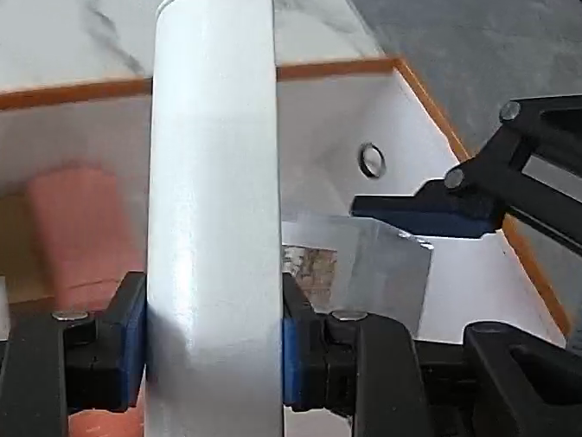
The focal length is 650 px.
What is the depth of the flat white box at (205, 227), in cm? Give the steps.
Actual span ≈ 2.8 cm
Edges: (147, 227), (280, 227)
Span in the image = 280 − 147 = 133 px
Depth = focal length × actual span / span in the image = 650 × 2.8 / 133 = 13.7 cm
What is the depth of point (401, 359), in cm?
8.8
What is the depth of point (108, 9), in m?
0.498
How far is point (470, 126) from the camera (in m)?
1.293
